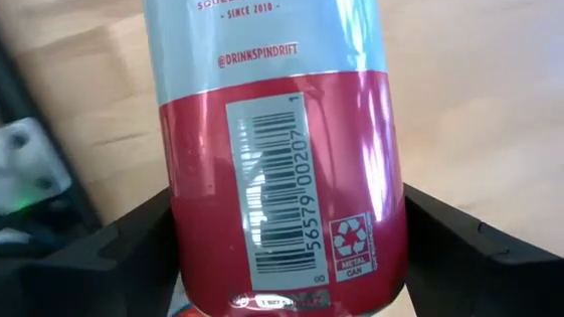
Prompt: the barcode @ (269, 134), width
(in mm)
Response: 16

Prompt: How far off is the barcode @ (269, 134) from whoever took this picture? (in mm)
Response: 70

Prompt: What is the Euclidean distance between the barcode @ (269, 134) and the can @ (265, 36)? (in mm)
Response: 21

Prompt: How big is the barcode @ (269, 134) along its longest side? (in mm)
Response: 41

